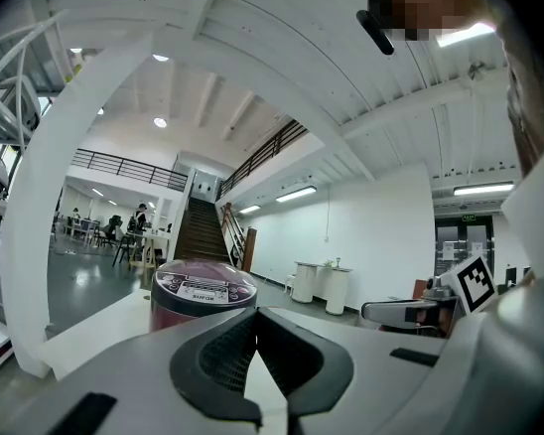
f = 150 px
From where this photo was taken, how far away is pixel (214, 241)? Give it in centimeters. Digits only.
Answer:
394.1
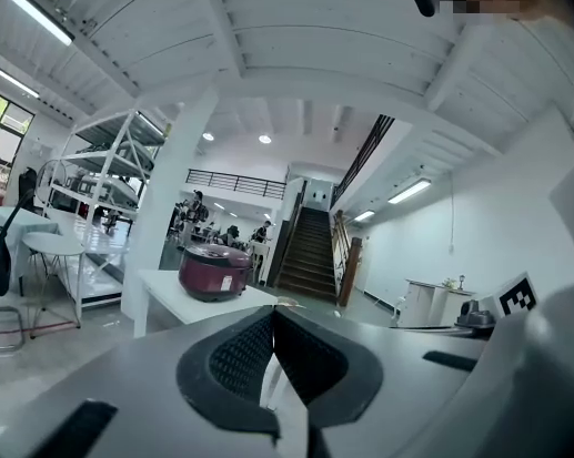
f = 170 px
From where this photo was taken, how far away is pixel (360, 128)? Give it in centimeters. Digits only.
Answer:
613.8
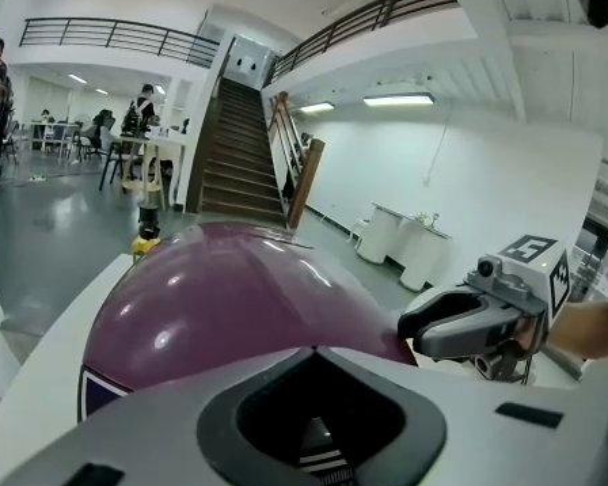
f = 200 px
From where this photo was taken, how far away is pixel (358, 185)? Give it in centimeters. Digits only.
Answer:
359.3
